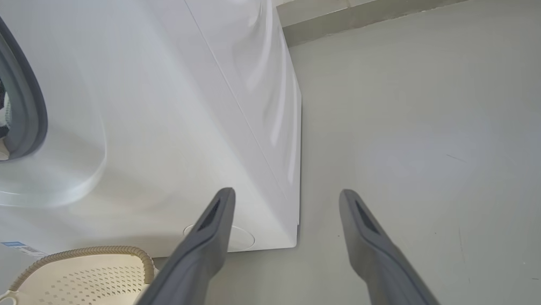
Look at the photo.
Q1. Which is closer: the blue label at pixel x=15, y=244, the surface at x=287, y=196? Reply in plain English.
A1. The nearer to the camera, of the blue label at pixel x=15, y=244 and the surface at x=287, y=196, is the surface at x=287, y=196.

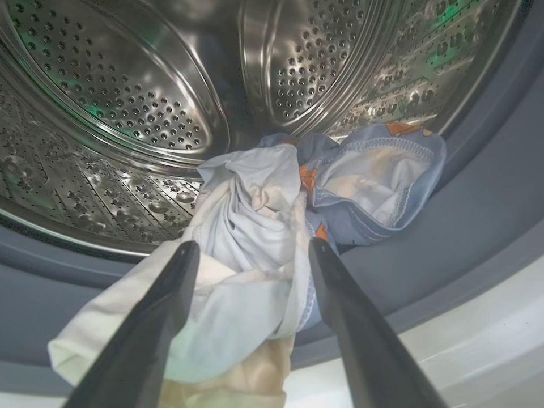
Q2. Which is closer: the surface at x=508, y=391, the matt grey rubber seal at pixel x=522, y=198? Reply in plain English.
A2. The nearer to the camera, of the surface at x=508, y=391 and the matt grey rubber seal at pixel x=522, y=198, is the matt grey rubber seal at pixel x=522, y=198.

